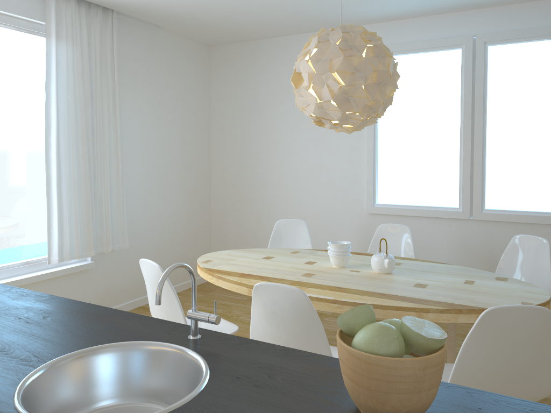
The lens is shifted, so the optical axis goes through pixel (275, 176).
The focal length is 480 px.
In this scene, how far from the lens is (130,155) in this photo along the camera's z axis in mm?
4436

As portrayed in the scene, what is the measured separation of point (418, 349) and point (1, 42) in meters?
3.67

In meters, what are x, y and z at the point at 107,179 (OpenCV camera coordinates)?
(-1.44, 0.03, 4.09)

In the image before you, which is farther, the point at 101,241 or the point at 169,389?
the point at 101,241

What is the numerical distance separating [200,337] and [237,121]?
4178 millimetres

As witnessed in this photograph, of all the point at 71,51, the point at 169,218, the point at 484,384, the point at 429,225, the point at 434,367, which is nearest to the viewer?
the point at 434,367

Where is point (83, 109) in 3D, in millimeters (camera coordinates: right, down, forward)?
(-1554, -543, 3858)

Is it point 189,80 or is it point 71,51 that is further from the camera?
point 189,80

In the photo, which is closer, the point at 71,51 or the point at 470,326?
the point at 71,51

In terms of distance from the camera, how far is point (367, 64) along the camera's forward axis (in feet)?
8.45

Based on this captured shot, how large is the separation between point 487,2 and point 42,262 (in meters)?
4.14

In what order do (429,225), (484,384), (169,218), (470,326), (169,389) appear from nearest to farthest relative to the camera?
(169,389) < (484,384) < (470,326) < (429,225) < (169,218)

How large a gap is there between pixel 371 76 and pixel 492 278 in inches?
54.4

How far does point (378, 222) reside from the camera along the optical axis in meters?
4.57

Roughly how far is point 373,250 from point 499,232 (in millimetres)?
1138

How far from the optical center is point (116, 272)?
14.2 ft

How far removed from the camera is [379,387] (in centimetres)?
83

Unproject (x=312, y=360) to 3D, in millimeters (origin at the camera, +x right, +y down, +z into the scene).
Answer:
(90, 441, 1143)

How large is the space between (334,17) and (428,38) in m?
0.87

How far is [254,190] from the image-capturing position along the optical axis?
524 cm

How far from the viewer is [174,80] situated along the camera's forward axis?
494 centimetres

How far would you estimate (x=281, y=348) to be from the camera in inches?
47.7

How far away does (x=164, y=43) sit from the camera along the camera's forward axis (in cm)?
481
